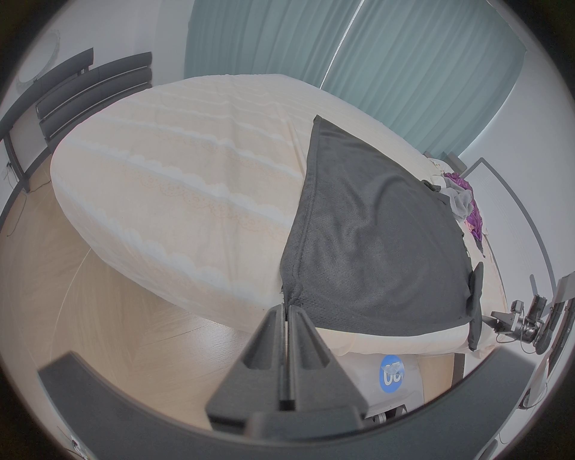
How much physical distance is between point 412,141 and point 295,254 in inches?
79.14

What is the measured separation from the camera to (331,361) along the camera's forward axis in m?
0.047

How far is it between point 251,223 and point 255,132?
0.173m

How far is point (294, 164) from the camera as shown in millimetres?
205

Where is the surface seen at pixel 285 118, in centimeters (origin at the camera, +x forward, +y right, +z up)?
(27.7, -0.3, 22.8)

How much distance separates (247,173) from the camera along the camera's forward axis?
0.546 feet

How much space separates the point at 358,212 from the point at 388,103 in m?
1.714

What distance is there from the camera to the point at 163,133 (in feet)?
0.520

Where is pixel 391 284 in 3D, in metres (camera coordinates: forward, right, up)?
(0.149, 0.117, -0.062)

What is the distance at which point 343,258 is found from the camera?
0.479 feet

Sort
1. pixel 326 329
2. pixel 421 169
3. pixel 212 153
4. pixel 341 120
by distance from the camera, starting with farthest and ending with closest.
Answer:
pixel 421 169 → pixel 341 120 → pixel 212 153 → pixel 326 329

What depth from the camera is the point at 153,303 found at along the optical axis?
366 mm

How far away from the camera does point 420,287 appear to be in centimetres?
16.1

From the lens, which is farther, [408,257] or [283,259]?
[408,257]

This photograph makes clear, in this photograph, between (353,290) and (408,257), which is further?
(408,257)

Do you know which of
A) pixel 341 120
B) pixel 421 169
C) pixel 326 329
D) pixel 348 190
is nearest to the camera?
pixel 326 329

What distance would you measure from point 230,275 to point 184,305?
3.65 inches

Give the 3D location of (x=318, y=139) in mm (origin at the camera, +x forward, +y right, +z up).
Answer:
(275, 62, 176)

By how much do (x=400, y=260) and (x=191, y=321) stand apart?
0.547 meters

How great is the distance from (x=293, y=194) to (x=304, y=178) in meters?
0.037

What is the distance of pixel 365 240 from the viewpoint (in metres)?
0.168

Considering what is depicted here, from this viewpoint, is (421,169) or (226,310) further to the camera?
(421,169)

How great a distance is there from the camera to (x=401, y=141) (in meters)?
0.782
